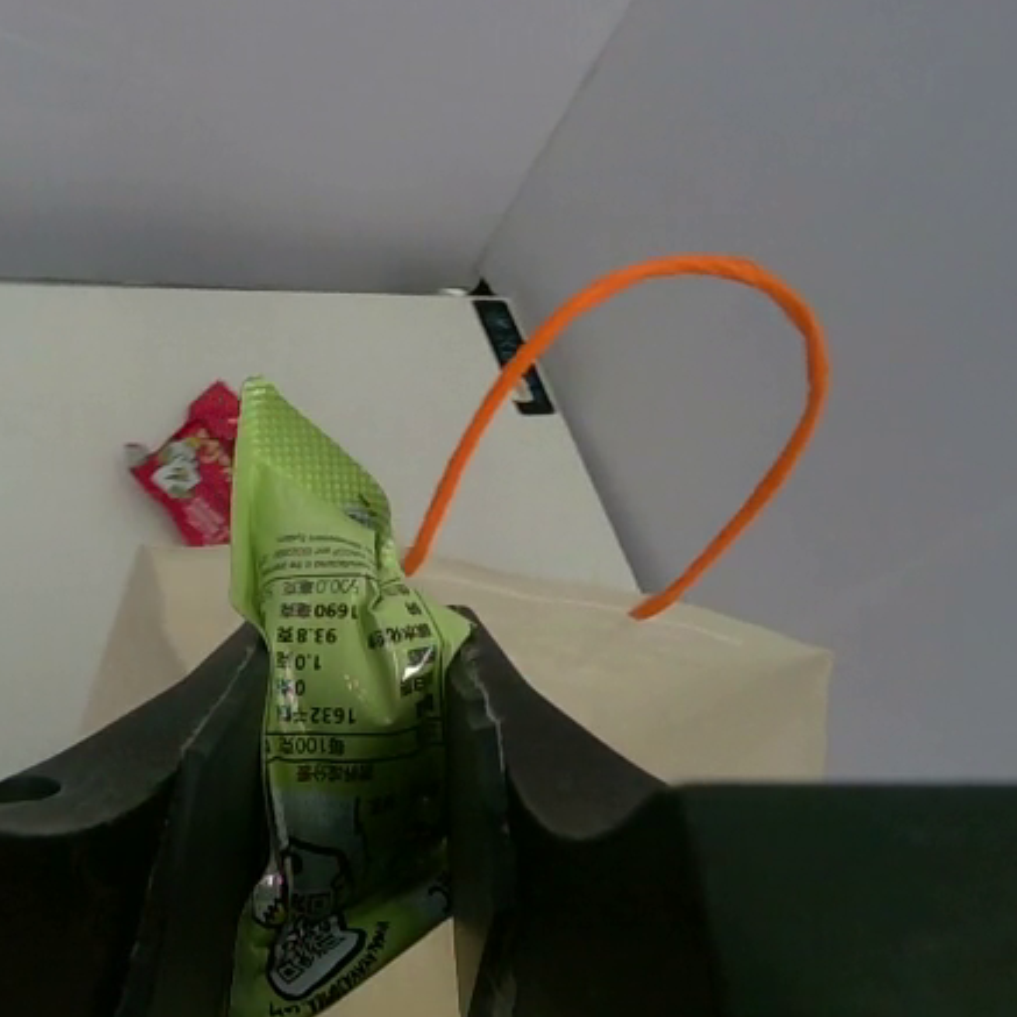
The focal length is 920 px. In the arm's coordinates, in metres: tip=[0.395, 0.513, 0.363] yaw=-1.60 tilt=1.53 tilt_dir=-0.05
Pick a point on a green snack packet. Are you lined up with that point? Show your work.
Green snack packet: at (333, 748)
Going straight down, the gripper lands at: (101, 974)
Gap right in the image: about -0.011 m, ignoring height (the point only appears right of the landing spot because of the viewpoint)
Gap up in the image: about -0.029 m, ignoring height (the point only appears above the landing spot because of the viewpoint)
Image right, in the arm's axes = (cos(yaw), sin(yaw)) = (cos(-1.60), sin(-1.60)) = (-0.029, -1.000)
Image up, in the arm's axes = (-sin(yaw), cos(yaw)) = (1.000, -0.029)
Move = gap right * image right + gap up * image up = -0.011 * (-0.029, -1.000) + (-0.029) * (1.000, -0.029) = (-0.029, 0.012) m
New position = tip + move = (0.395, 0.513) + (-0.029, 0.012) = (0.366, 0.525) m
Length of the move = sqrt((-0.029)^2 + 0.012^2) = 0.031 m
Lined up (within 0.02 m)? 0.031 >= 0.02, so no
